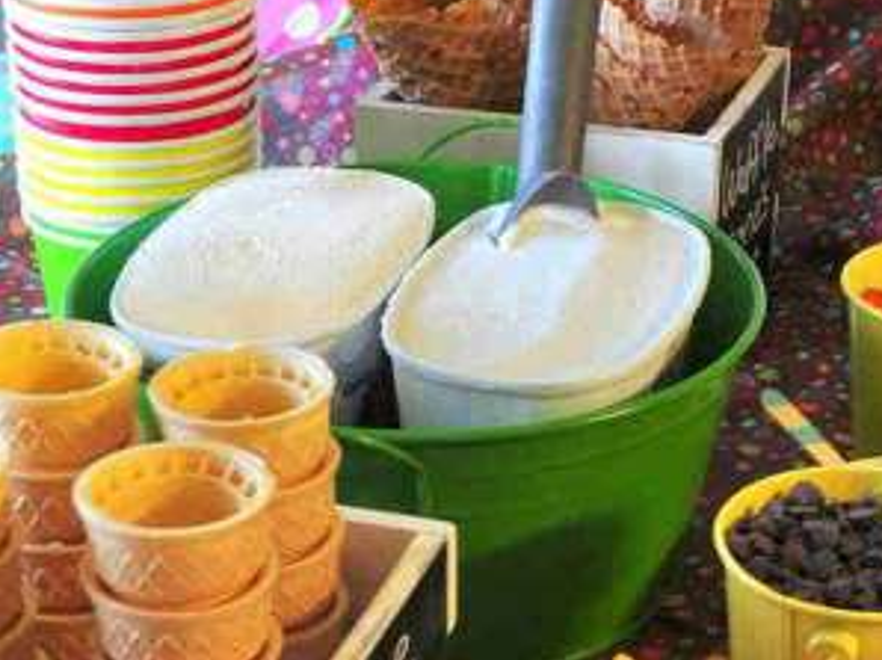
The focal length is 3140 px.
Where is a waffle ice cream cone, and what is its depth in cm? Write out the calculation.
Position in the image: (179, 522)
Edge pixels: (81, 519), (270, 525)
Size in pixels = √((270 - 81)² + (525 - 519)²) = 189 px
Physical size ≈ 5.2 cm
Depth = focal length × physical size / size in pixels = 3140 × 5.2 / 189 = 86.4 cm
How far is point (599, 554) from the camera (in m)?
1.042
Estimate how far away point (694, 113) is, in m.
1.257
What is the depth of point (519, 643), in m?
1.056
